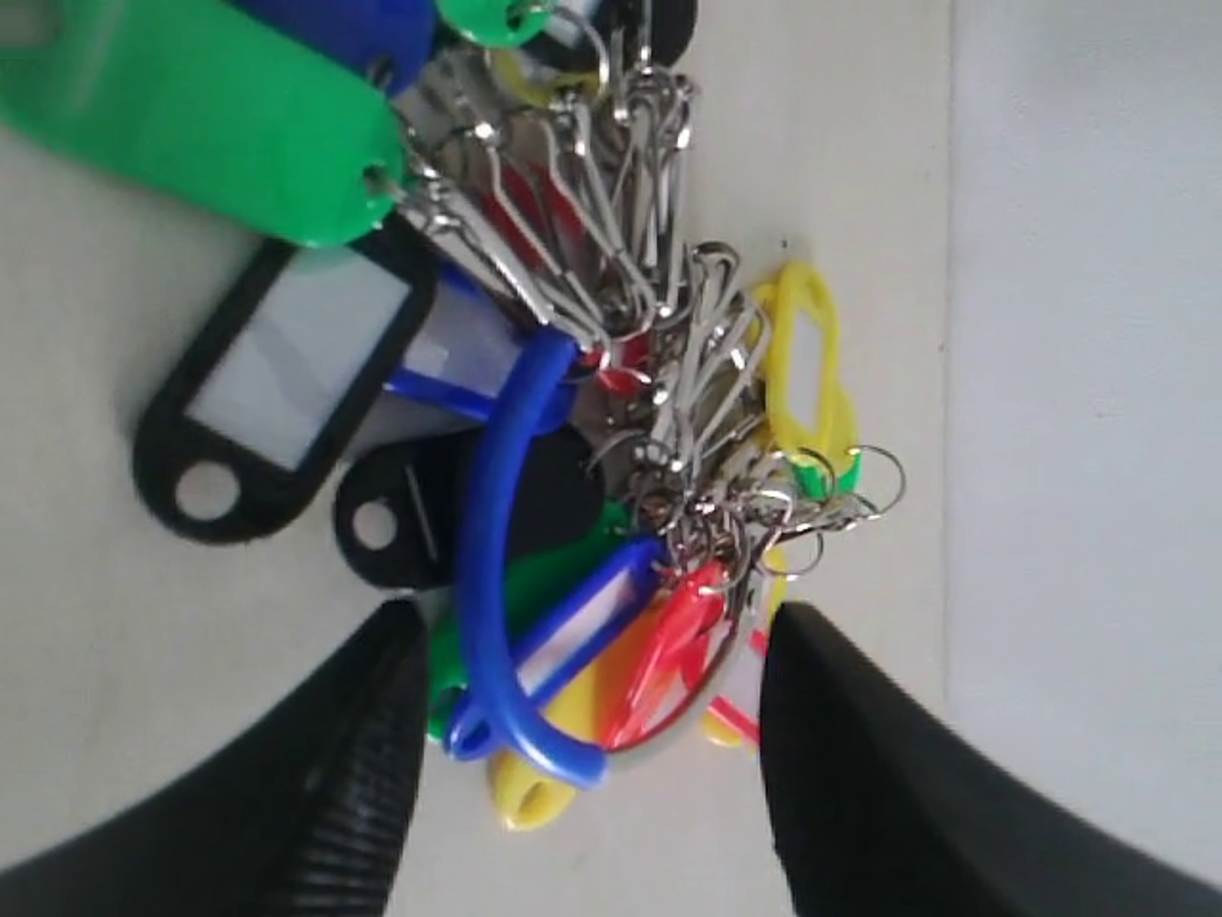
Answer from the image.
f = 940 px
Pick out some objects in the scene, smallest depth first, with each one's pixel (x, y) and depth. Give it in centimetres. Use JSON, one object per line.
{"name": "green key tag", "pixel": [205, 104], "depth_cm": 10.5}
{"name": "black key tag", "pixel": [270, 394], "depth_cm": 11.7}
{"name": "red key tag", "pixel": [535, 197], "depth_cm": 13.5}
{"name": "black key tag", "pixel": [401, 507], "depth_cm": 13.5}
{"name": "yellow key tag", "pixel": [535, 85], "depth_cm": 13.6}
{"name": "blue key tag", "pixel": [461, 360], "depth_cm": 13.7}
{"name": "blue plastic hook", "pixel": [510, 715], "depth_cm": 13.8}
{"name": "green key tag", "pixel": [535, 585], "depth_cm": 15.3}
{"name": "red key tag", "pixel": [625, 377], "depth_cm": 15.6}
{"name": "red key tag", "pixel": [697, 604], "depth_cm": 16.9}
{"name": "yellow key tag", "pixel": [526, 799], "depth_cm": 16.9}
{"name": "green key tag", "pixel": [812, 480], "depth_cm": 19.2}
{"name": "yellow key tag", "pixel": [810, 409], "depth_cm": 19.7}

